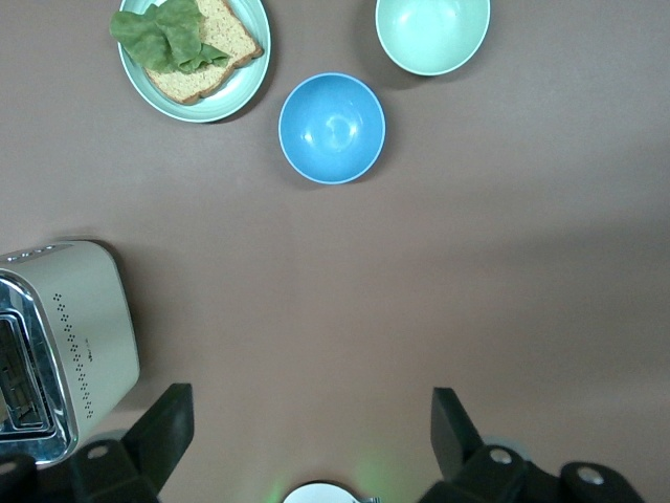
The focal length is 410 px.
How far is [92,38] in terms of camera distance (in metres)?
0.542

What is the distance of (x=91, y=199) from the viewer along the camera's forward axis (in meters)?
0.593

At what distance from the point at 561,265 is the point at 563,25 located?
1.066ft

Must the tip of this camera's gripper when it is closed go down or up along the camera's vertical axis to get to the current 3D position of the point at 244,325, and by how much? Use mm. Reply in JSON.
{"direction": "down", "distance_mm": 46}

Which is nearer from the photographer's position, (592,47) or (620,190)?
(592,47)

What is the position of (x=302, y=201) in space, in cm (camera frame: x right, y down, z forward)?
(-5.2, -7.8, 58.7)

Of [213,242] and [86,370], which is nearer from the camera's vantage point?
[86,370]

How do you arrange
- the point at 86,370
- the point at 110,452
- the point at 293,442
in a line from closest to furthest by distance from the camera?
the point at 110,452 < the point at 86,370 < the point at 293,442

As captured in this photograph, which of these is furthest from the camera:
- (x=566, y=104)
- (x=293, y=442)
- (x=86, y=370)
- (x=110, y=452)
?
(x=293, y=442)

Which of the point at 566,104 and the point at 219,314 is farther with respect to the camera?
the point at 219,314

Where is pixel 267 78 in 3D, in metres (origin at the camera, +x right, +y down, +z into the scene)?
(-0.096, -0.242, 0.550)

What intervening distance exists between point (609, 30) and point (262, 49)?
45.4 cm

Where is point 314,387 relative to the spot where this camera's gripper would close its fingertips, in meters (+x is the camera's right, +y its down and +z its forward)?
(-0.028, 0.150, 0.491)

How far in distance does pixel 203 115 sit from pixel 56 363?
354mm

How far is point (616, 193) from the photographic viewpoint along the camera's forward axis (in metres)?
0.572

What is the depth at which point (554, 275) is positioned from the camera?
0.601 metres

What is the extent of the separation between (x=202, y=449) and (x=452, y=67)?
2.291 ft

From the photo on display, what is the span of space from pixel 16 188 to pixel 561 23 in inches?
31.23

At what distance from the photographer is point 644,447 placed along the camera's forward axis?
66.6cm

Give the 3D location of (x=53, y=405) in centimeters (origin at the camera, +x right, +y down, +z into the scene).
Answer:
(-33.7, 17.7, 47.7)

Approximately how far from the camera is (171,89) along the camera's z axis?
1.746 ft

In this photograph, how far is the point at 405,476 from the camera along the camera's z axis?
2.267ft

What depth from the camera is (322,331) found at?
0.632 meters

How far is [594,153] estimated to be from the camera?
0.560m

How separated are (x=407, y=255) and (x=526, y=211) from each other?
18.0cm

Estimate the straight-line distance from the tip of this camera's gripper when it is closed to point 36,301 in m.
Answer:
0.431

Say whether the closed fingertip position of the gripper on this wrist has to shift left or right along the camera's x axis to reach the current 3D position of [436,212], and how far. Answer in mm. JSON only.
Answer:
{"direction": "right", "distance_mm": 151}
